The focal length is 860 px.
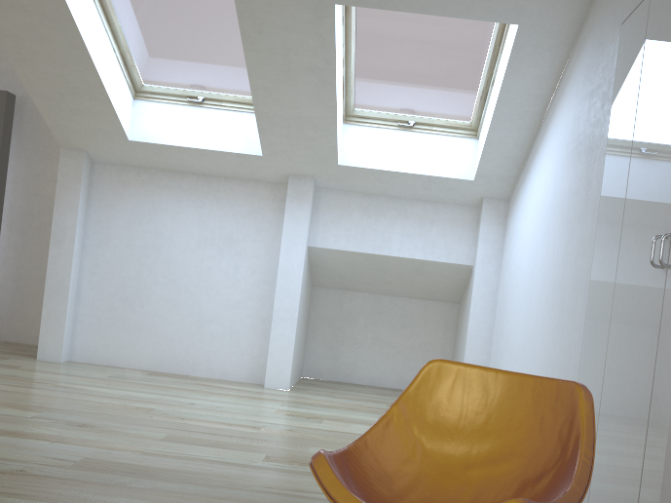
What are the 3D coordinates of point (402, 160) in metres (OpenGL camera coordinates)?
(0.52, 0.70, -6.69)

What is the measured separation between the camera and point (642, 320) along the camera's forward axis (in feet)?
10.1

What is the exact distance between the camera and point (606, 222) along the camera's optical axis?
12.5 feet

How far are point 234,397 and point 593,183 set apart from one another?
3.16 metres

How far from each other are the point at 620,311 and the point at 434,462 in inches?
51.0

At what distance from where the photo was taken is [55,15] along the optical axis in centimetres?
549

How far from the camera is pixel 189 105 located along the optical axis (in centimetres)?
681

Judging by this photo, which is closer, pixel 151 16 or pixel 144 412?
pixel 144 412

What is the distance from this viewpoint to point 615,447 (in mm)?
3202

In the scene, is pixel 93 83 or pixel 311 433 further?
pixel 93 83

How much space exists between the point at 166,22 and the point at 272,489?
3.62 m

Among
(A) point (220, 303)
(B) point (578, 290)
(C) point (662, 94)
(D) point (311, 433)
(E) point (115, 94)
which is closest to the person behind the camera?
(C) point (662, 94)

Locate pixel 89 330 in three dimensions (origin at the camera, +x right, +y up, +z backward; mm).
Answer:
(-2029, -658, -7182)

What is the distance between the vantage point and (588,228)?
4.12 meters

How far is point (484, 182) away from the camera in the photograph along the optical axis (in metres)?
6.66

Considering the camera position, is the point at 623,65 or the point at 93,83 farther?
the point at 93,83

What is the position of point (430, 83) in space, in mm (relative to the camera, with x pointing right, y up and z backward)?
(686, 1201, -6244)

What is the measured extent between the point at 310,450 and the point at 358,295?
341 cm

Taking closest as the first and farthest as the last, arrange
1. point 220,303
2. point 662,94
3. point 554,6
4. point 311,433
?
point 662,94 < point 554,6 < point 311,433 < point 220,303

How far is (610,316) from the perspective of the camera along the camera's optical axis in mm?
3523

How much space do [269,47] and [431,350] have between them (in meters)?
3.46

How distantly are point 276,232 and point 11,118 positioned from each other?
279 centimetres

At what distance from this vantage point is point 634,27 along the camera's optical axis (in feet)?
12.3
